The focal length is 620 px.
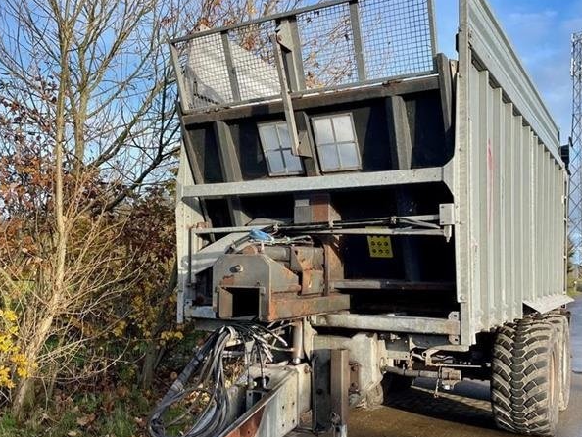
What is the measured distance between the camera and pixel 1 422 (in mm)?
5371

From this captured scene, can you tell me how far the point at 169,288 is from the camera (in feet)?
22.4

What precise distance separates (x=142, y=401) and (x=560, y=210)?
19.8ft

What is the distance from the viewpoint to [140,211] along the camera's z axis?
6.75 meters

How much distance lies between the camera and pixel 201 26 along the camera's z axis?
7.41 metres

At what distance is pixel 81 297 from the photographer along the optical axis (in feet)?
20.1

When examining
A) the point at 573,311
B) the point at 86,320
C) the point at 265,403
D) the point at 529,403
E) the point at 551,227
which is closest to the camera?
the point at 265,403

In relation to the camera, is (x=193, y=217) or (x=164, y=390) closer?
(x=193, y=217)

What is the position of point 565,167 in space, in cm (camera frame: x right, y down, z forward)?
(391, -73, 886)

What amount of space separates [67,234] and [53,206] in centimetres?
33

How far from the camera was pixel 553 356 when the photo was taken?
590 centimetres

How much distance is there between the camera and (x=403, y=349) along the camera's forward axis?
4353mm

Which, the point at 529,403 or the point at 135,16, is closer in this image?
the point at 529,403

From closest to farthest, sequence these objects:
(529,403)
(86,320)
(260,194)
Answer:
(260,194) < (529,403) < (86,320)

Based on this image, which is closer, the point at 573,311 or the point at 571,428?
the point at 571,428

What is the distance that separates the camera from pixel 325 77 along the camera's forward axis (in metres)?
7.26

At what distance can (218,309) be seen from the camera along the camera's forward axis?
11.3ft

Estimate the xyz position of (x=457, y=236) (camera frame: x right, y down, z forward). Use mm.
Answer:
(1039, 114, 3873)

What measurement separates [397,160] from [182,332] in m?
3.76

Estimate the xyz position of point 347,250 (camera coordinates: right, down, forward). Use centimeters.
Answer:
(43, 25, 474)

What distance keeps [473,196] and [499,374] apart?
2274 mm

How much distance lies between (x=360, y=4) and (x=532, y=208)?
3309 millimetres

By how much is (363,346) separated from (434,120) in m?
1.59
